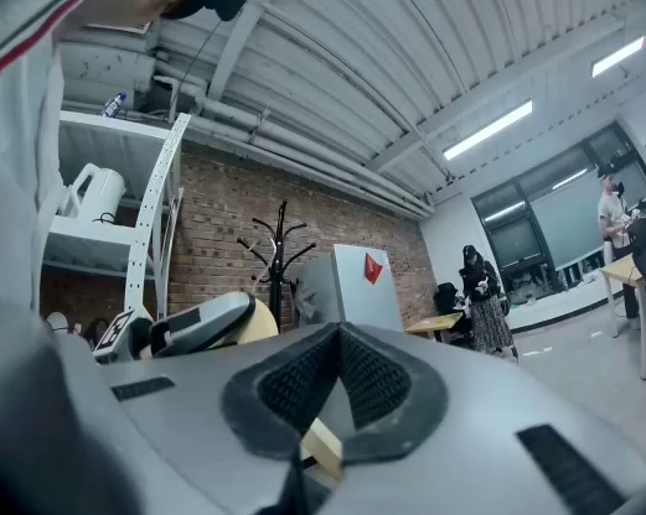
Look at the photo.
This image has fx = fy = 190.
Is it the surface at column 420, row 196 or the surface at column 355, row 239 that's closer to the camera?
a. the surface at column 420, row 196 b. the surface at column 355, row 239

b.

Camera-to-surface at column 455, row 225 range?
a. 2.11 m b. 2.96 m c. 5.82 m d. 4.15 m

b.

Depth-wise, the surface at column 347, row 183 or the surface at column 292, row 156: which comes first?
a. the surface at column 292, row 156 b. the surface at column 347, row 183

a.

